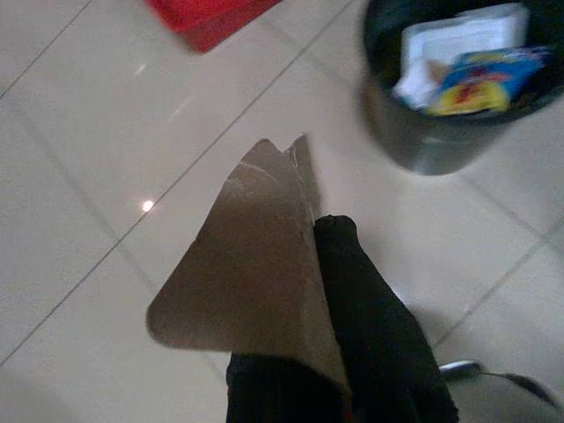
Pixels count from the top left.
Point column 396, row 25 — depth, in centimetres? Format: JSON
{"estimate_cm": 50.2}
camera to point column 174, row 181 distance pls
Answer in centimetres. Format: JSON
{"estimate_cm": 72.8}
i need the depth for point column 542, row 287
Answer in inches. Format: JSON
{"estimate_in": 21.3}
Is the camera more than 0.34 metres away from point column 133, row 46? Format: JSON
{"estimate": true}
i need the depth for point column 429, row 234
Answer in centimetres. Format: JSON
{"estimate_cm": 59.0}
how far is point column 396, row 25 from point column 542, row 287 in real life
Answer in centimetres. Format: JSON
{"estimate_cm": 44.4}
